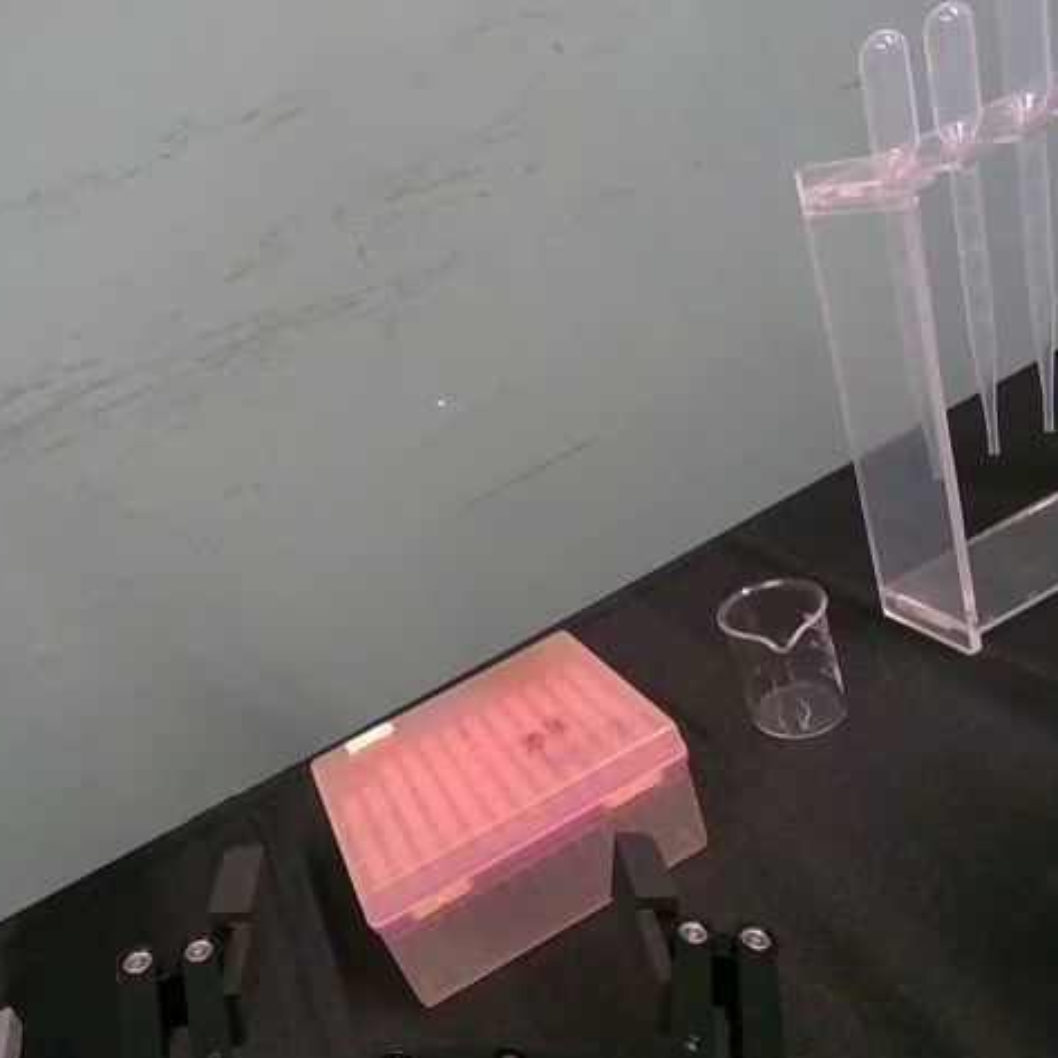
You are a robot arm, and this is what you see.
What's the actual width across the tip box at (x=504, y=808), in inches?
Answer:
4.7 in
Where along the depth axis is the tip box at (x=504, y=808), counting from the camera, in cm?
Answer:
29.6 cm
